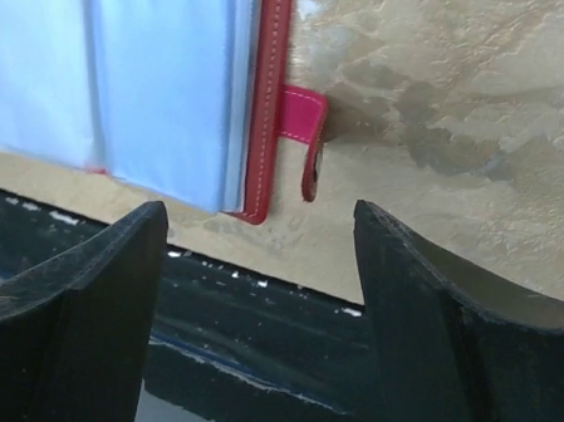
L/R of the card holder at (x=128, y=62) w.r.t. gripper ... left
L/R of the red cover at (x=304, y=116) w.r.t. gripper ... right
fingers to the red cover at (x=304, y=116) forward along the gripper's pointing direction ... 1.9in
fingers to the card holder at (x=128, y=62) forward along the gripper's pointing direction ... 2.7in
